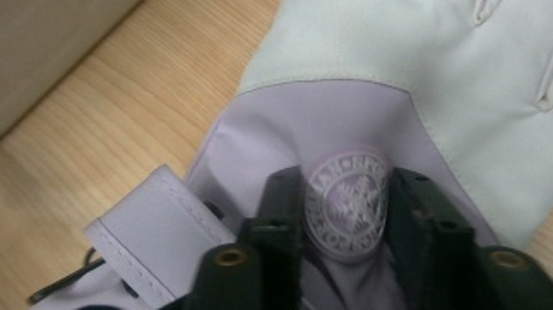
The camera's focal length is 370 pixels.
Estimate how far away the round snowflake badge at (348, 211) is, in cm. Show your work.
Actual size ≈ 3.0 cm
Opposite edges: (348, 153), (348, 262)
Size in pixels = 262 - 153 = 109 px
Distance from the camera = focal length × actual size / size in pixels = 370 × 3.0 / 109 = 10.2 cm
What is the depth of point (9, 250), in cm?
17.9
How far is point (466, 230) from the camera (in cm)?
7.5
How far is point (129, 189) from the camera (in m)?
0.182
